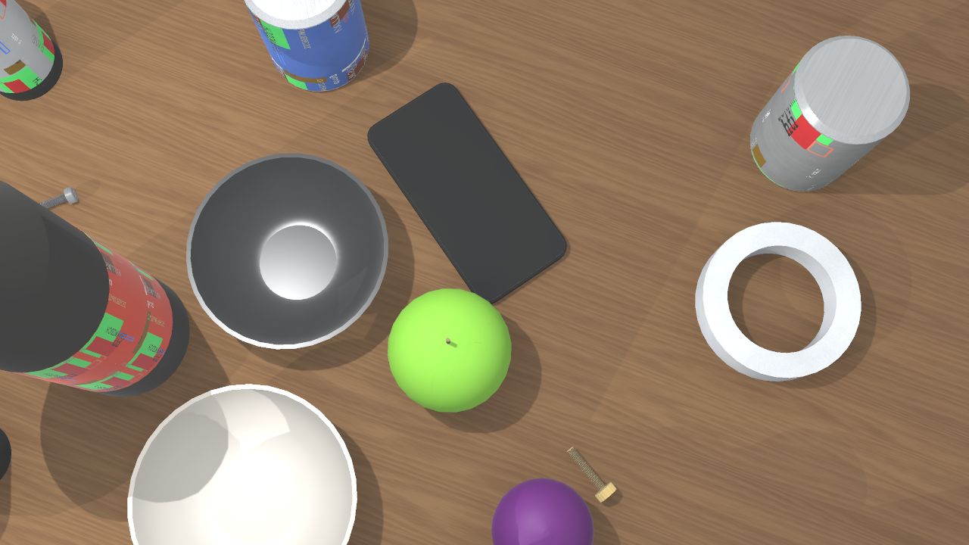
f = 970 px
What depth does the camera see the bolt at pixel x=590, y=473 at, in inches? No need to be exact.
26
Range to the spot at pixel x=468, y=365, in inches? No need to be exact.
24
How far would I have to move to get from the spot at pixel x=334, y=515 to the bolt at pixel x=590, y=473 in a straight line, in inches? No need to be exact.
7
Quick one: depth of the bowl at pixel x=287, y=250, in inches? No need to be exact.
27
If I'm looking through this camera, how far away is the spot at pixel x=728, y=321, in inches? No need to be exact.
26
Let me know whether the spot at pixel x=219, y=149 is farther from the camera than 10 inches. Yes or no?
yes
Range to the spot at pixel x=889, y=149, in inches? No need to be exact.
28
